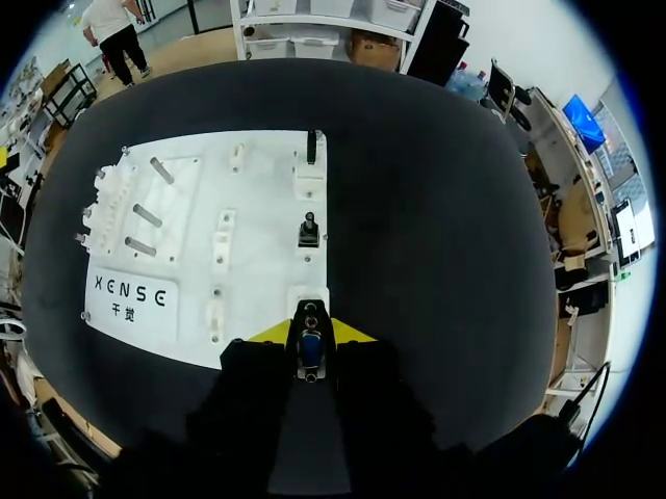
quick check: the dark plug @ 310,352 or the white socket board @ 209,239 closer to cam? -> dark plug
how far away is the dark plug @ 310,352 from the white socket board @ 209,239
Measure in centimetres. Just the number. -> 15
depth of pixel 406,184
Measure in centimetres. Just the number. -> 24
i need the depth for pixel 465,154
Measure in centimetres. Just the number. -> 27
